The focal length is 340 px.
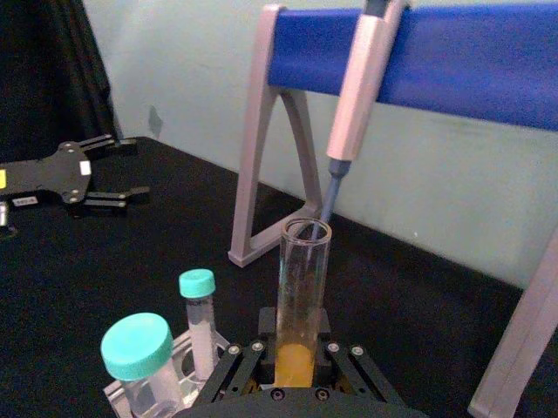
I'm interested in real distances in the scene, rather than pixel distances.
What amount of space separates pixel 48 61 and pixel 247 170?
0.747 meters

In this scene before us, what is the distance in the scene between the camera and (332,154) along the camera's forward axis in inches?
10.50

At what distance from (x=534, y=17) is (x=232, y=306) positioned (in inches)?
12.87

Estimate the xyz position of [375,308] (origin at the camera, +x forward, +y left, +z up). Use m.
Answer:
(0.348, -0.100, -0.101)

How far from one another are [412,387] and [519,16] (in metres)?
0.270

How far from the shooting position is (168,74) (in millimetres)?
676

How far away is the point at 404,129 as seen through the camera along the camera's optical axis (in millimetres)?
391

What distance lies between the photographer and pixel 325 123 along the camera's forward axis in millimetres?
460

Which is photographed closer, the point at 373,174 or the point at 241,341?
the point at 241,341

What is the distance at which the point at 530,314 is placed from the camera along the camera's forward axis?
0.217 metres

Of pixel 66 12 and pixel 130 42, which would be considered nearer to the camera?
pixel 130 42

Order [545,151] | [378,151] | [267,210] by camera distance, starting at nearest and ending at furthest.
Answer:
[545,151] → [378,151] → [267,210]

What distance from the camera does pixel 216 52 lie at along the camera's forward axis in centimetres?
55.9

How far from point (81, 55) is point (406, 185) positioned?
81.5 centimetres

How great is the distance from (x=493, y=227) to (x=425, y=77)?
215 millimetres

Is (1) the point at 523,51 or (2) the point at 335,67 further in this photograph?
(2) the point at 335,67

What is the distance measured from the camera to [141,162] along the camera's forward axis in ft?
2.276

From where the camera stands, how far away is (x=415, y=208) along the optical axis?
1.383 feet

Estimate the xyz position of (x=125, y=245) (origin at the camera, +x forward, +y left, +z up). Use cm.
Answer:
(45.0, 19.9, -4.7)

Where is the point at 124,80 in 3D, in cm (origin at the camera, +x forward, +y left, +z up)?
(80.9, 36.2, 30.6)

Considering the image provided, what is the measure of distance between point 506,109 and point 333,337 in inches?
9.08

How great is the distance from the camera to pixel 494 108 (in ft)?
0.702

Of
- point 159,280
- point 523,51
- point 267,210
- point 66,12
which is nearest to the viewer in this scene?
point 523,51
